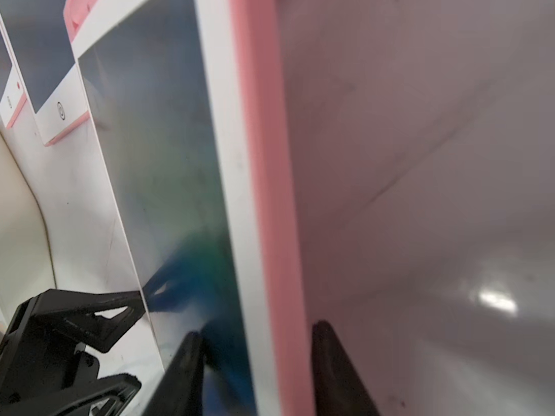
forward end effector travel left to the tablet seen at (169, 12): 1.3 centimeters
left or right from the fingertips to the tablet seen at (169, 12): Left
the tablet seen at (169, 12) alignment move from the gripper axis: 1.8 centimeters to the left, 8.2 centimeters up
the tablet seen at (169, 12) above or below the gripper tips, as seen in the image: Above
